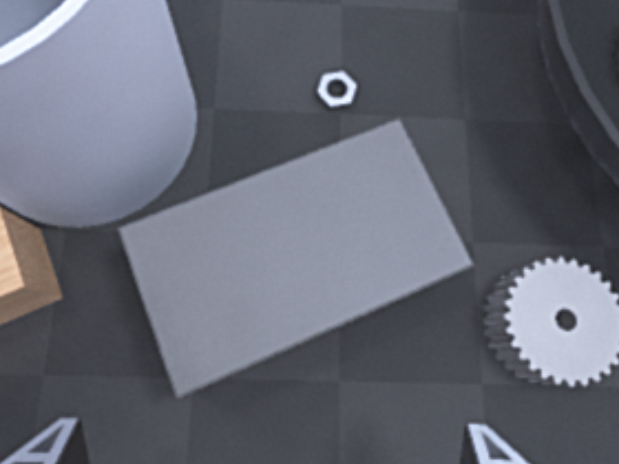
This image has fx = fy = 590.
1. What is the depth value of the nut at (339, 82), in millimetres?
I'd estimate 220 mm.
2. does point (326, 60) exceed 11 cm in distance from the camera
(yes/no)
yes
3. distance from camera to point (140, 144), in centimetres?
About 16.9 cm from the camera.
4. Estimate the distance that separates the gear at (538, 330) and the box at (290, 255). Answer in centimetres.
Around 8.2 cm.
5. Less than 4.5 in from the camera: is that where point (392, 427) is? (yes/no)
no
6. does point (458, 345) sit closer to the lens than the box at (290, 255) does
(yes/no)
no
